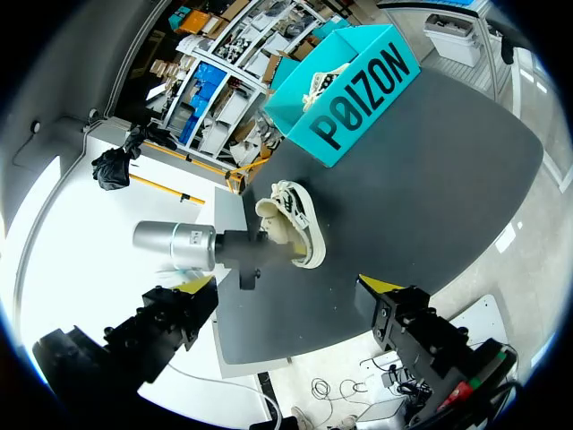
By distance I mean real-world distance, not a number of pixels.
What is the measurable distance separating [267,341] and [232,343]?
242mm

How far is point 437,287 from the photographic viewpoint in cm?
20.9

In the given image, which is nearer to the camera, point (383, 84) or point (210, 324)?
point (383, 84)

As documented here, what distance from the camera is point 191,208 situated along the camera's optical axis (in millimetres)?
2006

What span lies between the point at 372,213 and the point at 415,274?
0.15 meters

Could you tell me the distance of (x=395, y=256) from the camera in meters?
0.28

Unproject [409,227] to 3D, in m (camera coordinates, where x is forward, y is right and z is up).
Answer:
(0.279, 0.213, -0.026)

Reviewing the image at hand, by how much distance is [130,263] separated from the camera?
3.785 ft

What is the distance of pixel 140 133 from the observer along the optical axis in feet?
4.81

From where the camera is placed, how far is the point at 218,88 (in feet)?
5.67

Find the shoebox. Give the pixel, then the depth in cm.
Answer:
(359, 90), 32.5 cm

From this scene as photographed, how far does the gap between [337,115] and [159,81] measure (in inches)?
189.79

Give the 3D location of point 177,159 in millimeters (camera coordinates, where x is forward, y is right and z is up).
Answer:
(2083, -1426, 690)

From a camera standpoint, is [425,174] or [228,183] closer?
[425,174]

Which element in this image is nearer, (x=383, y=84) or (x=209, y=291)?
(x=209, y=291)

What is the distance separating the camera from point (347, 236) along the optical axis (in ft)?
1.23

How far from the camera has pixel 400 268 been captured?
271 millimetres

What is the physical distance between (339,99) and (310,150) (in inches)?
5.45

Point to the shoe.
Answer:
[294, 225]
